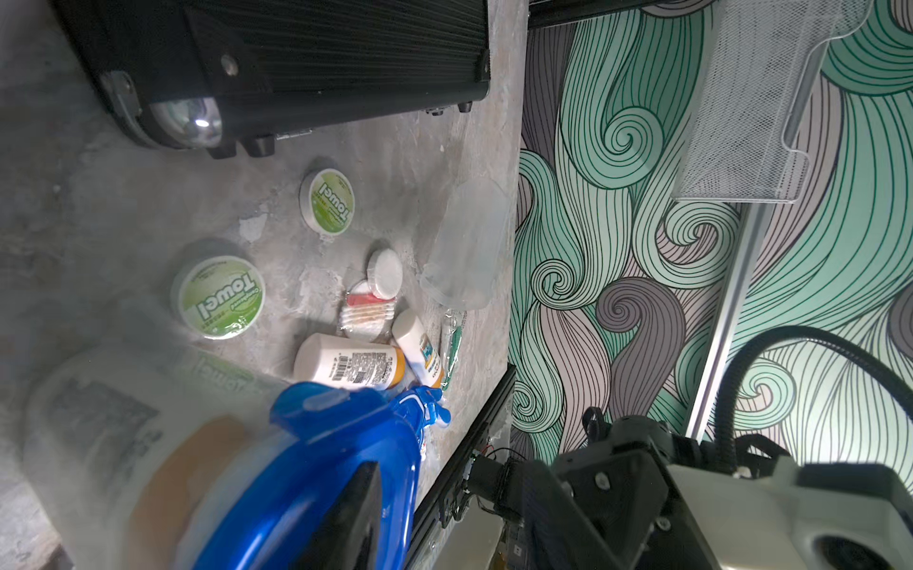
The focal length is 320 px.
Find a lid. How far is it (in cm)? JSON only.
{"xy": [385, 266], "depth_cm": 30.2}
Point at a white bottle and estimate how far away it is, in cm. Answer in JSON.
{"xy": [410, 335], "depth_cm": 34.0}
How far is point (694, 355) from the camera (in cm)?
67.3
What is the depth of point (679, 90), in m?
0.56
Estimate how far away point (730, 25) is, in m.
0.47
